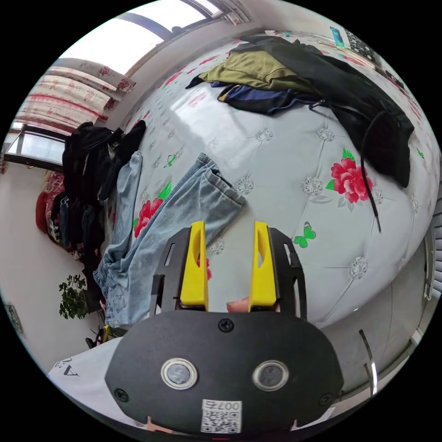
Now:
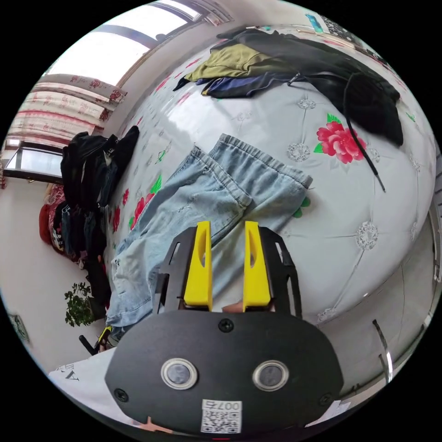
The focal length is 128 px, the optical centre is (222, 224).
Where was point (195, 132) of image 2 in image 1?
[211, 143]
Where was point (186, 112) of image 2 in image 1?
[200, 116]
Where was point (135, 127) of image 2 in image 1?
[142, 121]
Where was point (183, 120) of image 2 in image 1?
[197, 125]
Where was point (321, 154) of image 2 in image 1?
[332, 191]
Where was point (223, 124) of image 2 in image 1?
[241, 139]
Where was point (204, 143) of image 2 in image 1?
[219, 157]
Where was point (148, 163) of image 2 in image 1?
[155, 164]
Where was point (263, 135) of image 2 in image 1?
[281, 161]
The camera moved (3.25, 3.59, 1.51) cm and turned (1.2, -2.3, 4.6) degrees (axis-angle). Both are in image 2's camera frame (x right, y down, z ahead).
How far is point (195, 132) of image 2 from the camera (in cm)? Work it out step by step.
In image 1: (211, 143)
Lens distortion: too large to triangulate
Depth ≈ 26.8 cm
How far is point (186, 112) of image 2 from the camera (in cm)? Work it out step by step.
In image 1: (200, 116)
Lens distortion: too large to triangulate
Depth ≈ 31.3 cm
